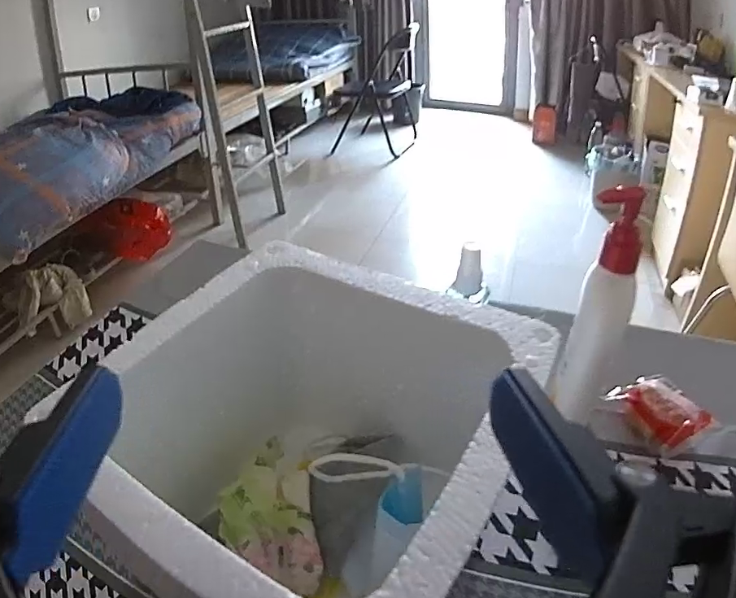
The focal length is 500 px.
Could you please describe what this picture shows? The picture shows a gripper's two blue jaws over an open white foam box holding cloth-like items, with a pump bottle and a red packet beside it, in a room with metal-framed beds, a folding chair and wooden desks.
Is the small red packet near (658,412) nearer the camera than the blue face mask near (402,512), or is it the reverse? Of the small red packet near (658,412) and the blue face mask near (402,512), the shallower in depth is the blue face mask.
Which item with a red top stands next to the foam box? A white pump bottle stands next to the foam box.
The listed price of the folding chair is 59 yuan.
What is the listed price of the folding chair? The listed price of the folding chair is 59 yuan.
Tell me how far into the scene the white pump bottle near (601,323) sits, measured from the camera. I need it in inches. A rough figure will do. The image puts the white pump bottle near (601,323) at a depth of 12 inches.
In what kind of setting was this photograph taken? It was taken indoors, in what appears to be a dormitory-style bedroom.
